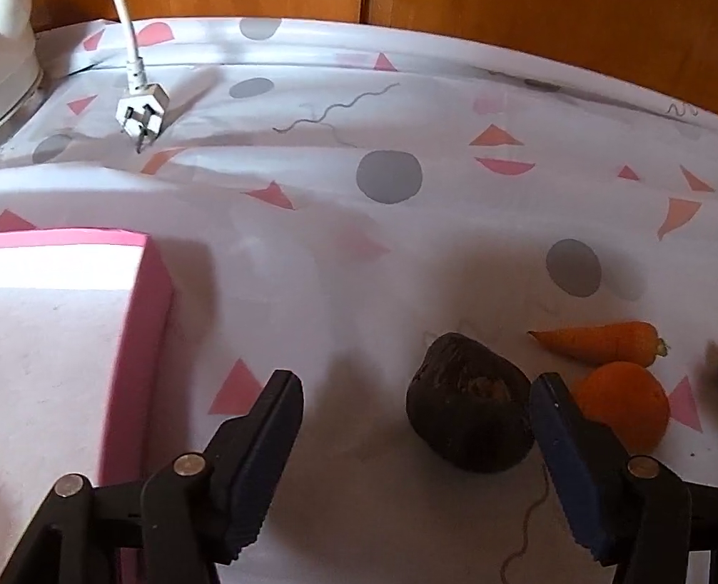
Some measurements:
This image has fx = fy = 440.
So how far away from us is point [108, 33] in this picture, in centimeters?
It's roughly 26.9 cm from the lens.
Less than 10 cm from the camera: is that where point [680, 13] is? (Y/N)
N
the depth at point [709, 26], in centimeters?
It's about 22.0 cm away.
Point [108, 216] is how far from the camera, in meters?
Somewhere near 0.181 m.
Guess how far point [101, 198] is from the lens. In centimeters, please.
About 18.5 cm from the camera.
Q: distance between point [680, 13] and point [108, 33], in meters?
approx 0.463 m
